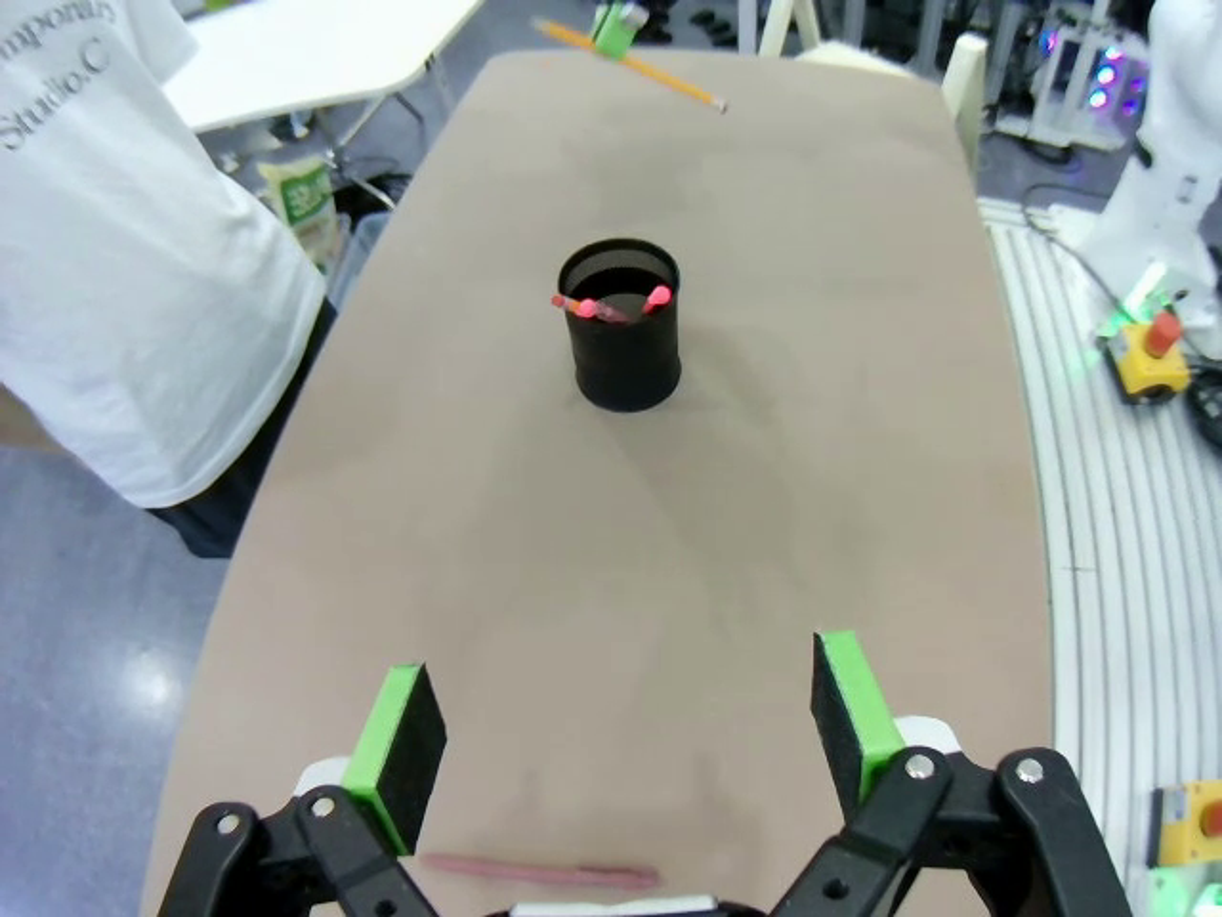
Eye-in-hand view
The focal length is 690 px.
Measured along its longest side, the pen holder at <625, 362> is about 127 mm.
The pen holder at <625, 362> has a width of 73 mm.
